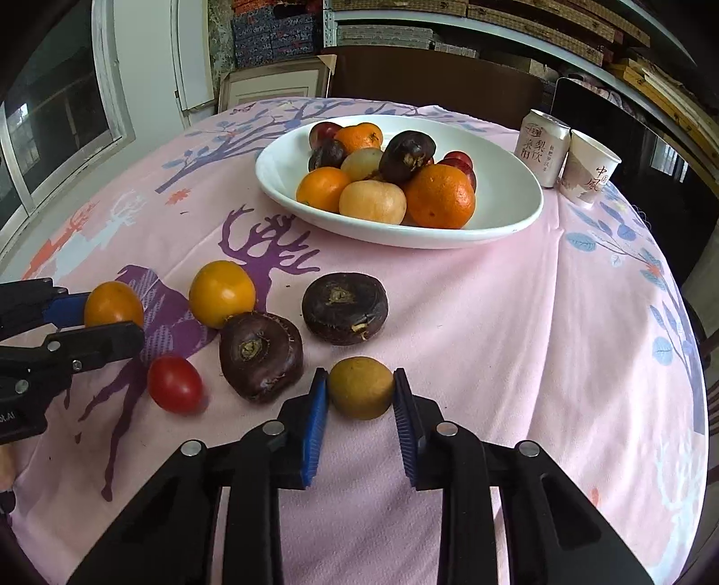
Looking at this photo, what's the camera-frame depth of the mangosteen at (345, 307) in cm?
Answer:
Approximately 13.0 cm.
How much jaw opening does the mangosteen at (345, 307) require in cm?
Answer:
Somewhere near 4.2 cm.
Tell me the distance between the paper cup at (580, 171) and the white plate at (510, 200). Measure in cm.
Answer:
Looks like 13.7 cm.
